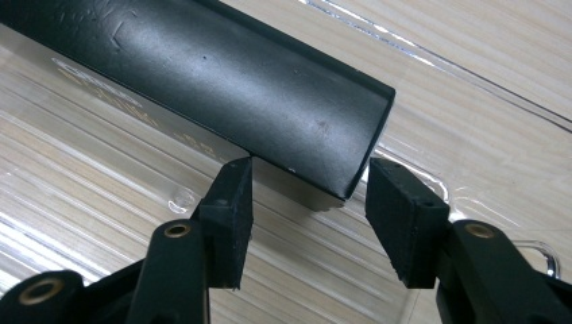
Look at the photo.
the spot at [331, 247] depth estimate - 152 millimetres.
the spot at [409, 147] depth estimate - 170 millimetres.
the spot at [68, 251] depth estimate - 139 millimetres.
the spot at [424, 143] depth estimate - 172 millimetres.
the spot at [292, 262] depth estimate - 148 millimetres.
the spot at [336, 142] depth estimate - 117 millimetres.
